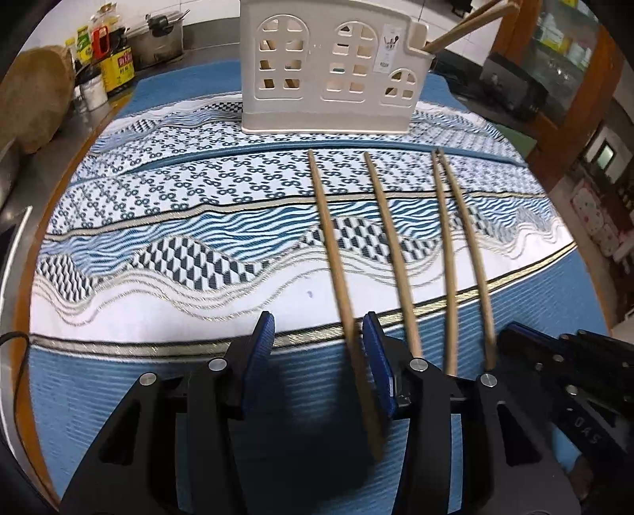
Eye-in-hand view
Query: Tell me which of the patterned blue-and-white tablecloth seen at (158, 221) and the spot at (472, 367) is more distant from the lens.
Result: the patterned blue-and-white tablecloth seen at (158, 221)
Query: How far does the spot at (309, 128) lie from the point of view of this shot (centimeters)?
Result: approximately 22.1 cm
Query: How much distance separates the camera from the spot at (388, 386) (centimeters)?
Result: approximately 7.2 cm
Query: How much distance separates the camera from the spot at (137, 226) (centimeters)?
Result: approximately 14.7 cm
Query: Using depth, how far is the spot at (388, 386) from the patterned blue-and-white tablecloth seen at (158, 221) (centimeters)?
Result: approximately 17.8 cm
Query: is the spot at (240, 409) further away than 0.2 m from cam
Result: no
